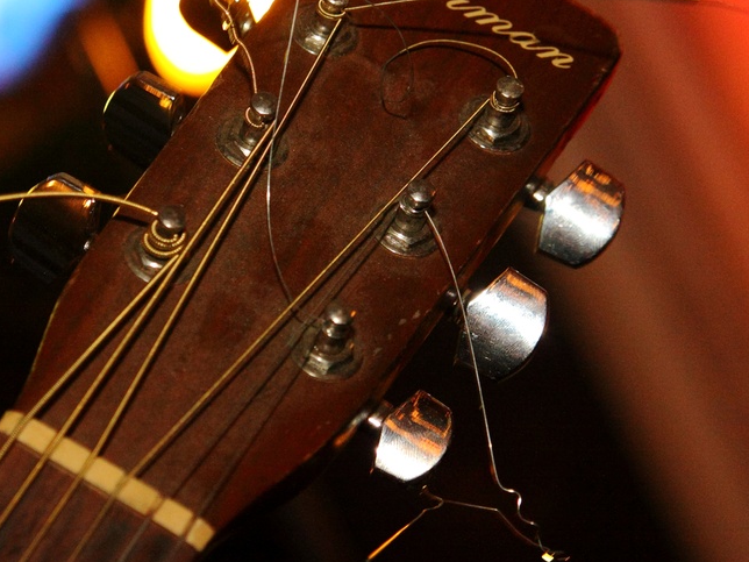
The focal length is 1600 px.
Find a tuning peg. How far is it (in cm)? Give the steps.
Position in the image: (503, 325)
Opposite edges: (480, 372), (527, 278)
Apparent size = sqrt((527 - 480)^2 + (372 - 278)^2) = 105 px
Physical size: about 1.9 cm
Depth = focal length * physical size / apparent size = 1600 * 1.9 / 105 = 29.0 cm
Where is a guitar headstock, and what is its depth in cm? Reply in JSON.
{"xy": [321, 214], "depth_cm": 30.2}
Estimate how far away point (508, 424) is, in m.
0.435
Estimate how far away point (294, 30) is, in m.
0.316
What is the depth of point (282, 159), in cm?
30.7
